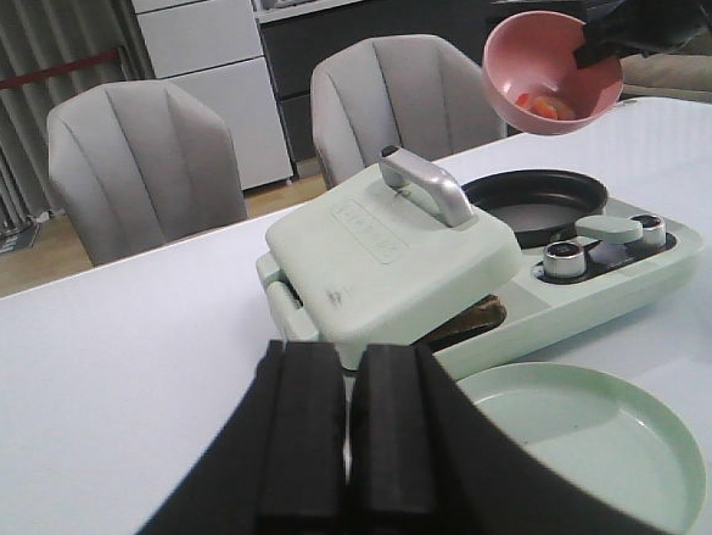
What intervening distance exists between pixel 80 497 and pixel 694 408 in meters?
0.462

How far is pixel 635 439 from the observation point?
0.411 metres

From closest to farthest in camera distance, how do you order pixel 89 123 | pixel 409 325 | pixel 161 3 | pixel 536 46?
pixel 409 325 → pixel 536 46 → pixel 89 123 → pixel 161 3

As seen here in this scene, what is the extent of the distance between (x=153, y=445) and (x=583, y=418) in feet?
1.129

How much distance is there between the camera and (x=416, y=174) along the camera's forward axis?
49.5 cm

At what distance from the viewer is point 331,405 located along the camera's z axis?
0.309ft

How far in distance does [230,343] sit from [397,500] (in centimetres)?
57.2

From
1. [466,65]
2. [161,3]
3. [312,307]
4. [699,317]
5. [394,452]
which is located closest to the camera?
[394,452]

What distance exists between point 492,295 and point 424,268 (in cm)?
6.8

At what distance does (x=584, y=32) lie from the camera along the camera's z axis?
562 mm

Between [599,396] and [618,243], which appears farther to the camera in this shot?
[618,243]

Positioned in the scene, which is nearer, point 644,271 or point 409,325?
point 409,325

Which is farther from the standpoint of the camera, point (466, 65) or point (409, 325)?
point (466, 65)

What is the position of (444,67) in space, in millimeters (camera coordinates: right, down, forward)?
(216, -486, 1440)

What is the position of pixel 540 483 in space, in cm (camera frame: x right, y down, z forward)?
(2.2, 2.6, 7.3)

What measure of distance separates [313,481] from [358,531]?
11 mm

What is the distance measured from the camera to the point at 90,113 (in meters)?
1.603

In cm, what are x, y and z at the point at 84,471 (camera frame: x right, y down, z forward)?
(-22.2, 16.6, 49.9)

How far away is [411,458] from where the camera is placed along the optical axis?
0.087 m

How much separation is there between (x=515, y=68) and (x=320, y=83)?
0.868m

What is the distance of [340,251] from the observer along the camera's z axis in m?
0.521

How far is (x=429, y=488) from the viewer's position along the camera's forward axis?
8.2 cm

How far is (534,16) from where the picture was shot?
57.6 cm
